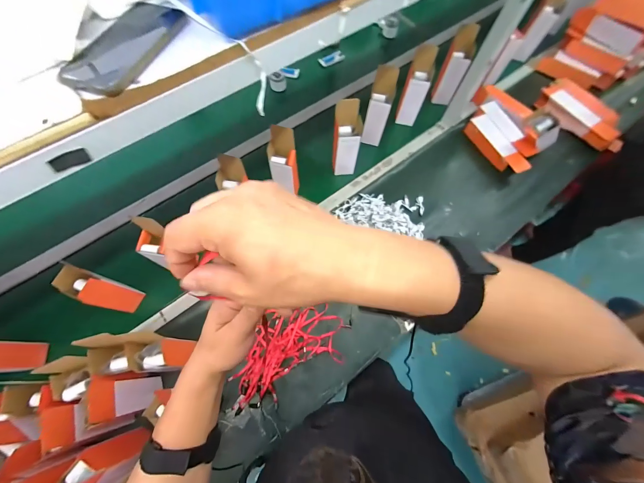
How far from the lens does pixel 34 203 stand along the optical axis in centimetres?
85.8

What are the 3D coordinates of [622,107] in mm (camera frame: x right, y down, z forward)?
(1216, -540, 1125)

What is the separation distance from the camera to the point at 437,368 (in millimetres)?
1407

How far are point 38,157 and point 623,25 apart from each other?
1.653 m

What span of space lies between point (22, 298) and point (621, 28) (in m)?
2.117

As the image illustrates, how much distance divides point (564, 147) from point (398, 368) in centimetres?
111.2

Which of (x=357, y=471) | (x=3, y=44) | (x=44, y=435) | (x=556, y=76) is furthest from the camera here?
(x=556, y=76)

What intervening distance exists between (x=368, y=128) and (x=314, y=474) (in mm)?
861

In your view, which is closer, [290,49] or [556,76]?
[290,49]

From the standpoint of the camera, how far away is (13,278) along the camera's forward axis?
0.771 meters

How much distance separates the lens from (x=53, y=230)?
0.966 metres

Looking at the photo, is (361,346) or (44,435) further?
(361,346)

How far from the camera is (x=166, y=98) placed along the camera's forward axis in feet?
1.083

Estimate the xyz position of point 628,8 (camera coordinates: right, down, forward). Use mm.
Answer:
(1040, -790, 943)

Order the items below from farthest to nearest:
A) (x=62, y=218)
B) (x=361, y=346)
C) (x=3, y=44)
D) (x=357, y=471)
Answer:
1. (x=62, y=218)
2. (x=361, y=346)
3. (x=3, y=44)
4. (x=357, y=471)

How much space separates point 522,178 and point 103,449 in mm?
1257

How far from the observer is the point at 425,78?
0.866 meters

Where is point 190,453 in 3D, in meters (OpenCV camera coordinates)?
(-0.142, 0.228, 0.299)

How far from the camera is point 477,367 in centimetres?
134.9

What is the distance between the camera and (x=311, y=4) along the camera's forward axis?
356 mm

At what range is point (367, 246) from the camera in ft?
0.586

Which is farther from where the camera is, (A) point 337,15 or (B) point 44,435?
(B) point 44,435

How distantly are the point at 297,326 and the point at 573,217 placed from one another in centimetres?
136.5
